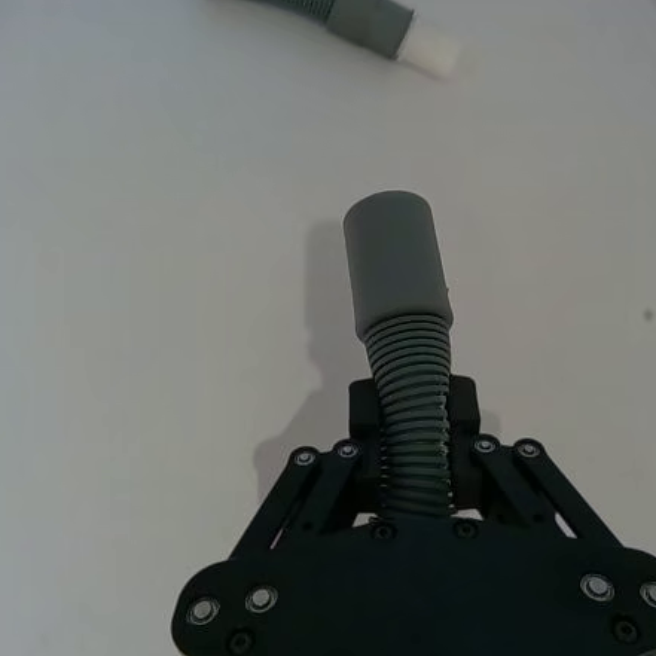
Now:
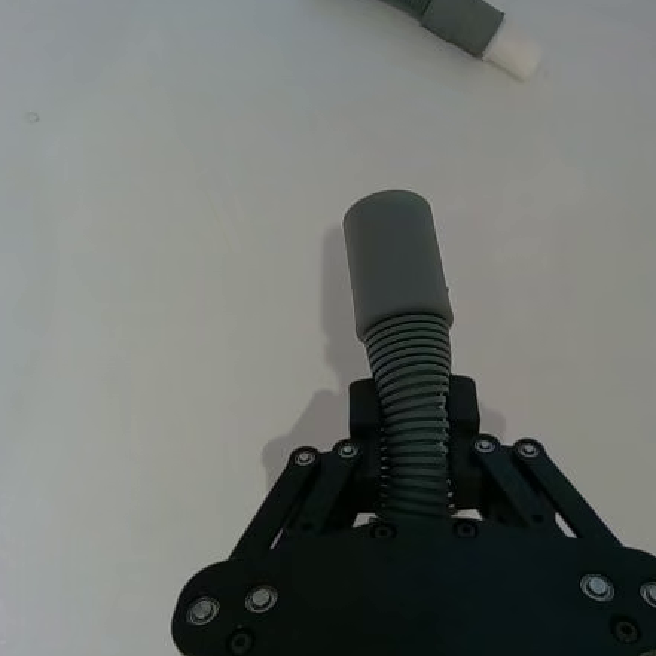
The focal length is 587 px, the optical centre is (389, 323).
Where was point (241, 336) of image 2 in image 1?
[142, 398]
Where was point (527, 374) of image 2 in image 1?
hidden
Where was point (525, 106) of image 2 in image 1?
[445, 106]
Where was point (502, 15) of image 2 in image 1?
[411, 13]
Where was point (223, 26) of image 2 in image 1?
[103, 51]
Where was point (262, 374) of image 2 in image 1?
[168, 438]
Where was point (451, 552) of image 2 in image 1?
on the gripper
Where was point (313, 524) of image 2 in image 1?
on the gripper
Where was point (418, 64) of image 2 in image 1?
[325, 73]
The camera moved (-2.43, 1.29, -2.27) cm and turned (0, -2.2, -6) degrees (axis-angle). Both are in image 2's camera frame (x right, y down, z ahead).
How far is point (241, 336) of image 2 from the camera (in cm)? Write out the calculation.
Match in image 1: (142, 398)
Lens distortion: small
Without the rotation = (142, 398) rotated by (0, 2.2, 6) degrees = (162, 372)
Disparity in x = 162 - 241 = -79 px
Pixels from centre = 162 - 389 = -227 px
Depth = (focal length * move right - pixels from centre * move ahead) / disparity = (587 * (-2.43) - (-227) * (-2.27)) / (-79) = (-1426.41 - 515.29) / (-79) = -1941.7 / (-79) = 24.6 cm
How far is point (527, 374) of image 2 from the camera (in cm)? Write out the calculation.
Match in image 1: hidden, so can't triangulate
Depth ~ 27.6 cm
